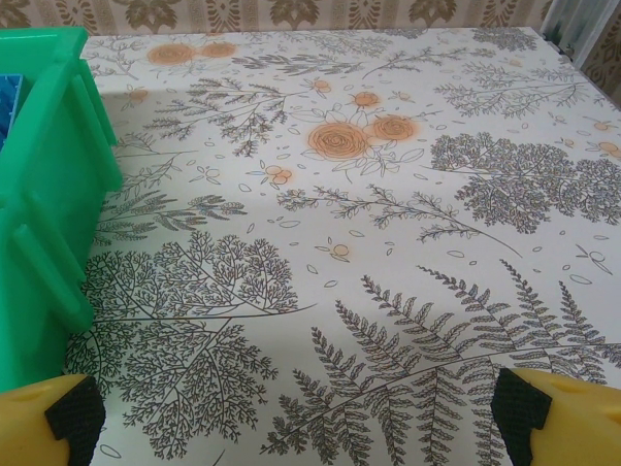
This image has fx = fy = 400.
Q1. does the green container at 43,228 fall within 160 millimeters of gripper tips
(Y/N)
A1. Y.

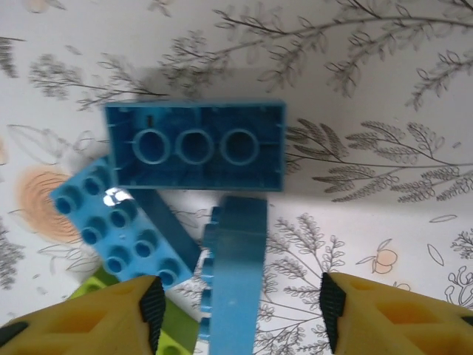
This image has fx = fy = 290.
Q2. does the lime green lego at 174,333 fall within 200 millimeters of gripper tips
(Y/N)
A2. Y.

